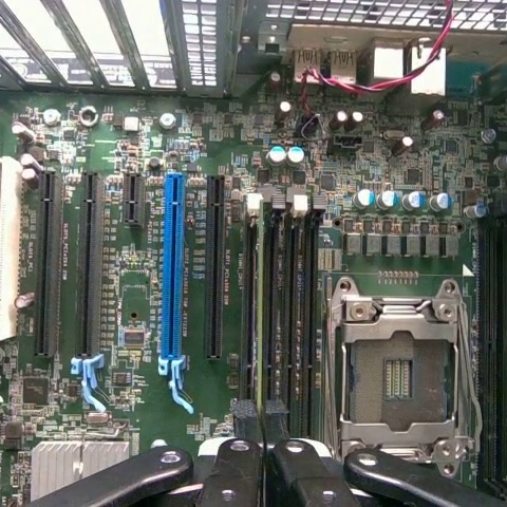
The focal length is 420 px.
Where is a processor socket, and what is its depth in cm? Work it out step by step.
Position in the image: (397, 369)
Edge pixels: (327, 375), (471, 376)
Size in the image = √((471 - 327)² + (376 - 375)²) = 144 px
Actual size ≈ 7.5 cm
Distance from the camera = focal length × actual size / size in the image = 420 × 7.5 / 144 = 21.9 cm
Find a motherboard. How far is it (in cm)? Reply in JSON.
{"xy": [408, 160], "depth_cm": 22.0}
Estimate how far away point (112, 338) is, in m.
0.21
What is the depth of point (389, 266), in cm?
21.7
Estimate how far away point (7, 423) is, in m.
0.20
